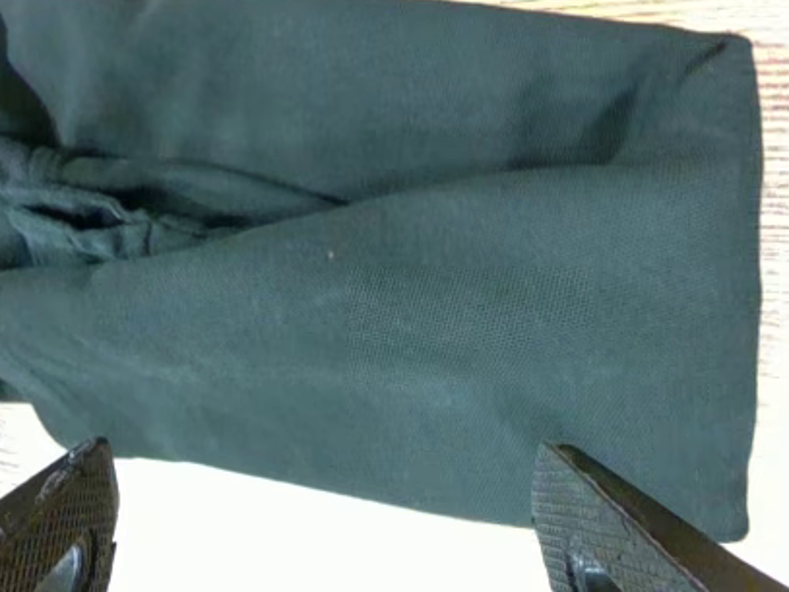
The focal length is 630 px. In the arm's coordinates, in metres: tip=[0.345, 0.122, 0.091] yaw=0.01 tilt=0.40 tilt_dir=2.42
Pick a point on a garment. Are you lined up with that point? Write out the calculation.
Garment: at (320, 230)
Going straight down, the gripper lands at: (425, 331)
Error right in the image ≈ -0.030 m
Error up in the image ≈ 0.024 m
Image right, in the arm's axes = (cos(yaw), sin(yaw)) = (cos(0.01), sin(0.01)) = (1.000, 0.010)
Image up, in the arm's axes = (-sin(yaw), cos(yaw)) = (-0.010, 1.000)
Move = error right * image right + error up * image up = -0.030 * (1.000, 0.010) + 0.024 * (-0.010, 1.000) = (-0.030, 0.024) m
Target = tip + move = (0.345, 0.122) + (-0.030, 0.024) = (0.315, 0.146) m
Distance to move = sqrt((-0.030)^2 + 0.024^2) = 0.038 m
Lined up (within 0.02 m)? 0.038 >= 0.02, so no
